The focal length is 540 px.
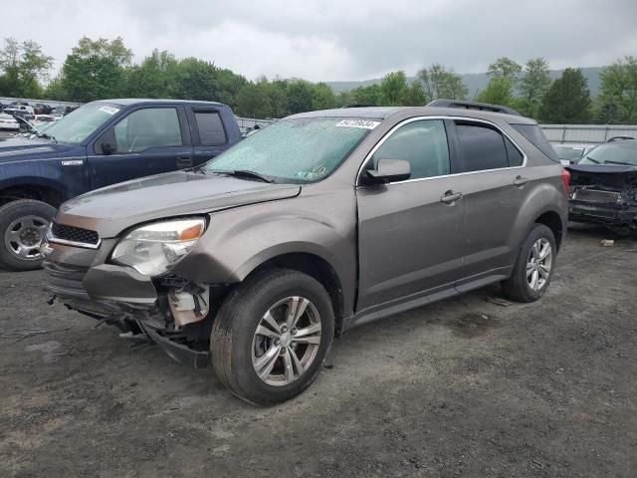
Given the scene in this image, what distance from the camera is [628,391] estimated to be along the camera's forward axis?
3518 millimetres

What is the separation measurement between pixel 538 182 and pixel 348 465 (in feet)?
11.2

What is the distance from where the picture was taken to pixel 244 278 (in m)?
2.94

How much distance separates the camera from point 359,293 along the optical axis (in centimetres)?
360

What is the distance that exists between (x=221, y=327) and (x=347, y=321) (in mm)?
969

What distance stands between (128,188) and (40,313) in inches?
72.1

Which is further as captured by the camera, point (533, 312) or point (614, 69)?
point (614, 69)

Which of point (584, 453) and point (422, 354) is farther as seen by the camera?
point (422, 354)

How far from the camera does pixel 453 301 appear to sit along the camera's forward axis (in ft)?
17.3

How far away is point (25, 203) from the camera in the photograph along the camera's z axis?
5.79 meters

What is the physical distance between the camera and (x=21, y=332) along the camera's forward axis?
4.28 meters

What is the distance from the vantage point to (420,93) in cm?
6119

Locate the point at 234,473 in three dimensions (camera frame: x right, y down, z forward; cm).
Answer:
(-40, 112, 260)

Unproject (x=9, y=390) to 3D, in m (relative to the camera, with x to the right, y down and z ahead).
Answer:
(-1.90, 0.93, 3.33)

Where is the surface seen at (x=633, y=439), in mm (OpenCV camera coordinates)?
(1721, 1096, 2963)

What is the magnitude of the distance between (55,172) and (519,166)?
4.75 metres

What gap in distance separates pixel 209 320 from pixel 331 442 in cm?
95

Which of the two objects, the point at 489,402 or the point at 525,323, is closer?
the point at 489,402

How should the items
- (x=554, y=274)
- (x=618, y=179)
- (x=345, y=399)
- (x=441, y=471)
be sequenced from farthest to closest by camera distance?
(x=618, y=179)
(x=554, y=274)
(x=345, y=399)
(x=441, y=471)

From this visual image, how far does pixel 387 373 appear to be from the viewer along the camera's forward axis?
3697mm

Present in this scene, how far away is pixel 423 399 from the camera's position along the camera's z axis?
3.35m

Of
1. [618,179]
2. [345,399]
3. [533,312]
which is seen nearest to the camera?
[345,399]

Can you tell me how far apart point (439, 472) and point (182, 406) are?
1.51 metres
